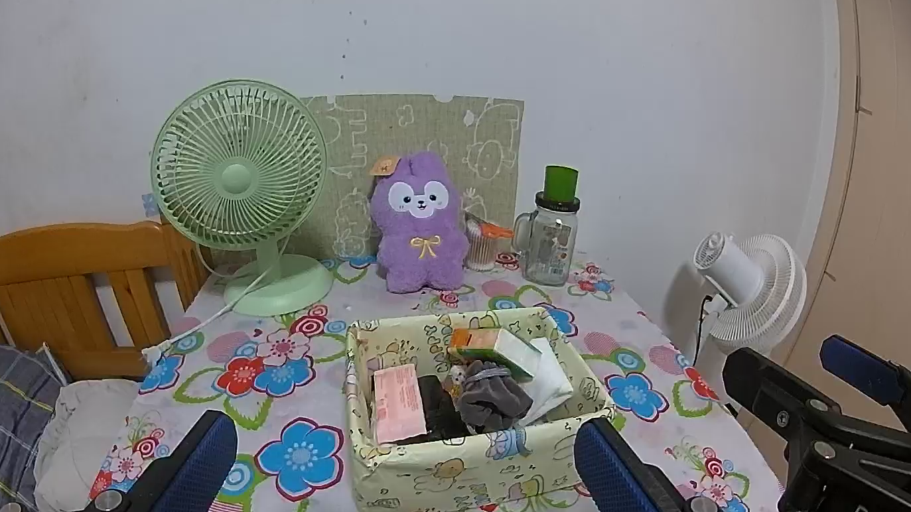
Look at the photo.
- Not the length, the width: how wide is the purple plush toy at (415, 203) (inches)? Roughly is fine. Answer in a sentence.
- For the purple plush toy at (415, 203), the width is 5 inches.
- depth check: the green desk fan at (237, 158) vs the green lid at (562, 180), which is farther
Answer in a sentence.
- Between the green lid at (562, 180) and the green desk fan at (237, 158), the one that lies farther from the camera is the green lid.
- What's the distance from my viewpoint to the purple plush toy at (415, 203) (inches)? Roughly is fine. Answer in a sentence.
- From the lens, the purple plush toy at (415, 203) is about 24 inches away.
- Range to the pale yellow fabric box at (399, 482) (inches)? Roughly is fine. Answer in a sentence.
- The pale yellow fabric box at (399, 482) sits 10 inches from the camera.
